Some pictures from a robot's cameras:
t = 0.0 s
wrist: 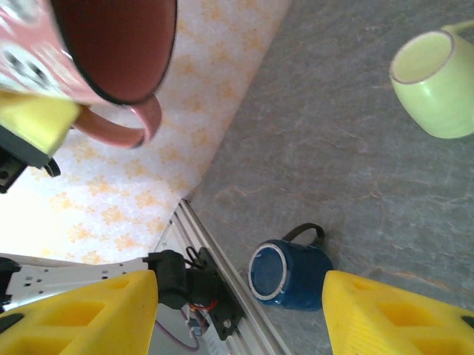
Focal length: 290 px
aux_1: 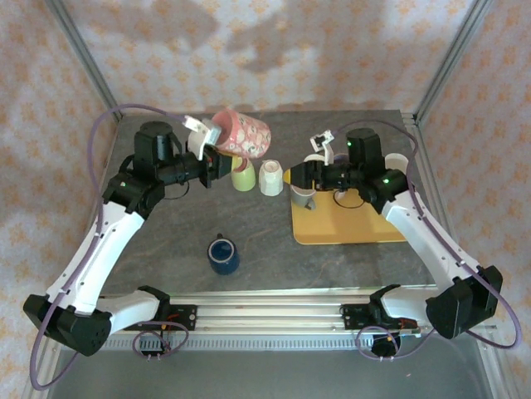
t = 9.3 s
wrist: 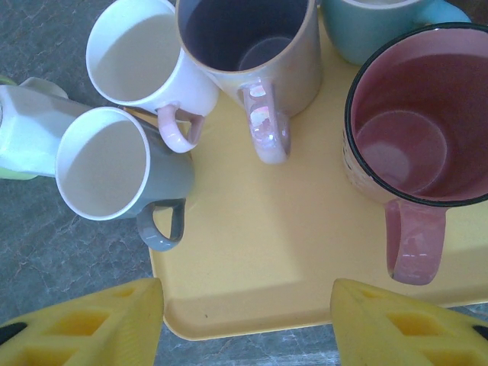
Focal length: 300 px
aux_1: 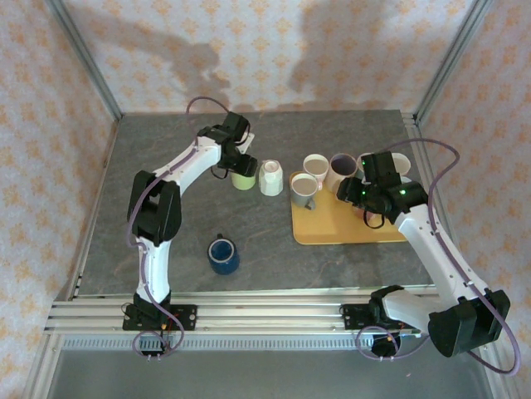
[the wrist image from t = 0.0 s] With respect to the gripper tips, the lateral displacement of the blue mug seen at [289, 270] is 2.3in right.
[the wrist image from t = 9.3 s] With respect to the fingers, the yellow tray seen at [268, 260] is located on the right.
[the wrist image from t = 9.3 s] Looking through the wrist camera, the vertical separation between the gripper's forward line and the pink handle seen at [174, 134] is 0.4in up.
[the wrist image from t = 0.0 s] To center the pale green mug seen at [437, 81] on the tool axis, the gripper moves 7.1in right and 1.4in up.
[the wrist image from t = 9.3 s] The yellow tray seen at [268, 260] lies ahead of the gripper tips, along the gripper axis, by 5.7in.
